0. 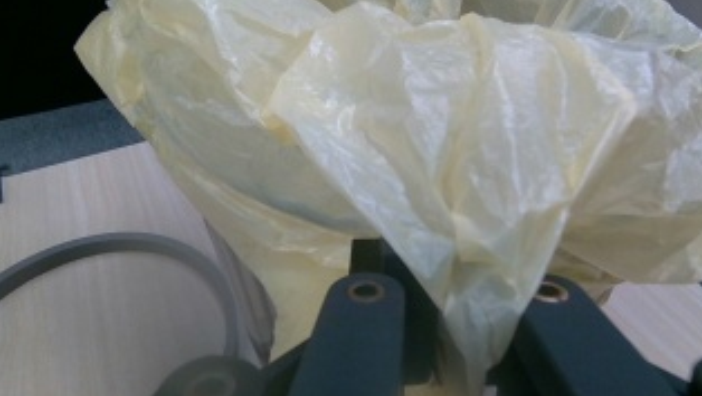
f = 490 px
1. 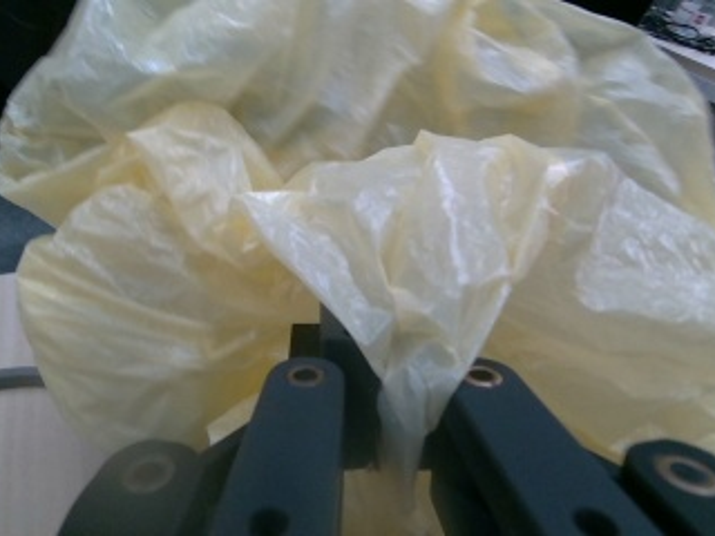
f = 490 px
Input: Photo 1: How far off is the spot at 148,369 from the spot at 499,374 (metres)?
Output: ~0.086 metres
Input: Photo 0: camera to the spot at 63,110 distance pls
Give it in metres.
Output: ~1.669 metres
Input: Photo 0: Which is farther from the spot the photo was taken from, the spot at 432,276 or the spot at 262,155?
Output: the spot at 262,155
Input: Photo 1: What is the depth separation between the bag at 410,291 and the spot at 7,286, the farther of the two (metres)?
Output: ~0.352 metres
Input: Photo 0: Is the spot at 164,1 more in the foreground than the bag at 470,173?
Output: no
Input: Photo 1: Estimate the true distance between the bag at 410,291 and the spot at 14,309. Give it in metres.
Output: ~0.465 metres
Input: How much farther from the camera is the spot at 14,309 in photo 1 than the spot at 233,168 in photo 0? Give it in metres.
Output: 0.304 metres
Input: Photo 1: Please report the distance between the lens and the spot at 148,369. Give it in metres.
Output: ~0.118 metres
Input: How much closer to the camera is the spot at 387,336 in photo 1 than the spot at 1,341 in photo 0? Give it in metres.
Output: 0.292 metres
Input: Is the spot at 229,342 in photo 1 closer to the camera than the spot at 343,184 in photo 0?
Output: no
